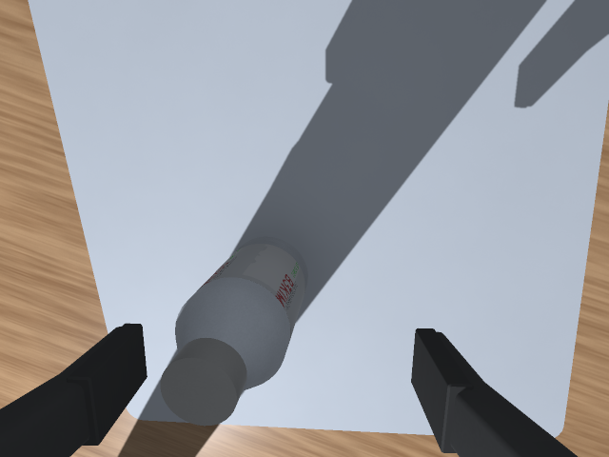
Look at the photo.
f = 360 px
Work out how far the bottle at (235,330) is from the camera's viewpoint. No need to be exact. 15 cm
What's the straight distance from the bottle at (235,330) over to point (460,347)? No need to be exact. 16 cm
Which is farther from the spot the photo was taken from, point (392,195) or point (223,292)? point (392,195)
does point (224,306) exceed 6.2 cm in distance from the camera
Return a boolean. true
